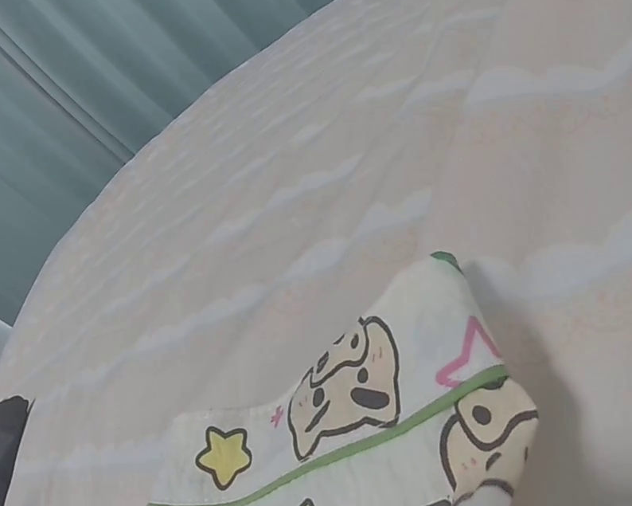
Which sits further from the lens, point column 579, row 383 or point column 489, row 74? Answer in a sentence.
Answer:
Of the pair point column 489, row 74 and point column 579, row 383, the one farther out is point column 489, row 74.
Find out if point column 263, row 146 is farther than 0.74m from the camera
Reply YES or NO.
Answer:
NO
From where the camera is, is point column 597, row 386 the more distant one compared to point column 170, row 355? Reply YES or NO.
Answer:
NO
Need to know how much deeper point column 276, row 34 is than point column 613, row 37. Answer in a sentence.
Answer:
The extra depth of point column 276, row 34 over point column 613, row 37 is 1.08m.
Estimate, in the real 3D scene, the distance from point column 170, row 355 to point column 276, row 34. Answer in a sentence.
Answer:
The actual distance between point column 170, row 355 and point column 276, row 34 is close to 1.19m.
